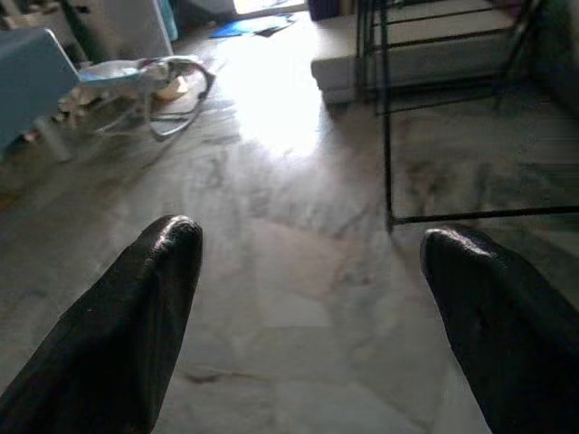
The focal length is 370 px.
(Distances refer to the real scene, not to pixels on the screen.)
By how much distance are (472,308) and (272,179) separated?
3.758 feet

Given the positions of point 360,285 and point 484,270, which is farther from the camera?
point 360,285

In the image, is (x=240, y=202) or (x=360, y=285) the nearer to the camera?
(x=360, y=285)

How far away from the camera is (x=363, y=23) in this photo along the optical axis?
1.19 metres

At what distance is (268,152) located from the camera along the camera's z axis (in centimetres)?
133.3

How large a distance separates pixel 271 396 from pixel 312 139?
0.90m

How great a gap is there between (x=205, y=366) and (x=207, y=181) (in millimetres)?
658

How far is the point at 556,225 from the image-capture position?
0.89 meters

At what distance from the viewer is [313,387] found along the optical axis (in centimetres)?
72.6

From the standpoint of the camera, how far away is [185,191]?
4.053ft

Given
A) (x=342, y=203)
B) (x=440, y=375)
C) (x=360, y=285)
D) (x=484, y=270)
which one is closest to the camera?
(x=484, y=270)

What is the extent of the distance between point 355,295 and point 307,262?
0.15m

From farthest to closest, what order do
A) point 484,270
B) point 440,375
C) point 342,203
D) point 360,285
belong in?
point 342,203 → point 360,285 → point 440,375 → point 484,270

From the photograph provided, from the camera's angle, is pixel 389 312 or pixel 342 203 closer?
pixel 389 312

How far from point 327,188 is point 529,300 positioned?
1.08 metres

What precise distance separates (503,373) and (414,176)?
1.10 metres

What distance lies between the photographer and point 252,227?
1.05 metres

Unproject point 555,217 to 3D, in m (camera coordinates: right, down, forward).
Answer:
(0.657, 0.001, 0.912)

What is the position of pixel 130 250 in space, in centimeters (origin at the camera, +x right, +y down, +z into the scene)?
(-3.3, 0.7, 7.5)

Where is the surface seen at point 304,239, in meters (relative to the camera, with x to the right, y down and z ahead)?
(0.033, 0.060, 0.990)

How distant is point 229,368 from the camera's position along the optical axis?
0.78m

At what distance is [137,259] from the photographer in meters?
0.07

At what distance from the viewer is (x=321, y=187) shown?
113.9 centimetres
